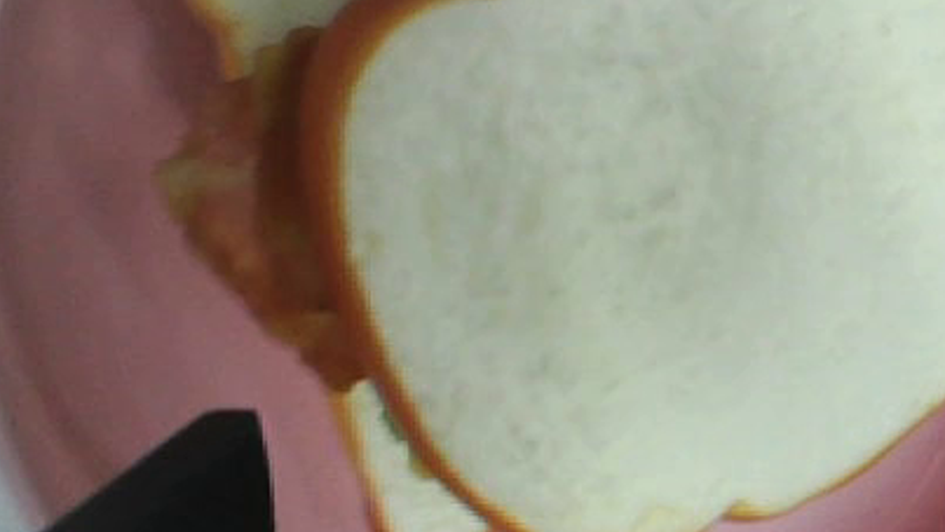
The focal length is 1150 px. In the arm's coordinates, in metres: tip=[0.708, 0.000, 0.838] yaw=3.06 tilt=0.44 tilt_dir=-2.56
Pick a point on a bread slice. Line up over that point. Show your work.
Bread slice: pixel (683, 209)
Spot straight below the gripper: (494, 376)
Error right in the picture ≈ 0.029 m
Error up in the picture ≈ 0.022 m
Picture right, in the arm's axes = (cos(yaw), sin(yaw)) = (cos(3.06), sin(3.06)) = (-0.997, 0.082)
Picture up, in the arm's axes = (-sin(yaw), cos(yaw)) = (-0.082, -0.997)
Move = error right × picture right + error up × picture up = 0.029 × (-0.997, 0.082) + 0.022 × (-0.082, -0.997) = (-0.031, -0.020) m
Target = tip + move = (0.708, 0.000) + (-0.031, -0.020) = (0.677, -0.020) m
Distance to move = √((-0.031)² + (-0.020)²) = 0.037 m
Already lined up (within 0.02 m)? 0.037 ≥ 0.02, so no
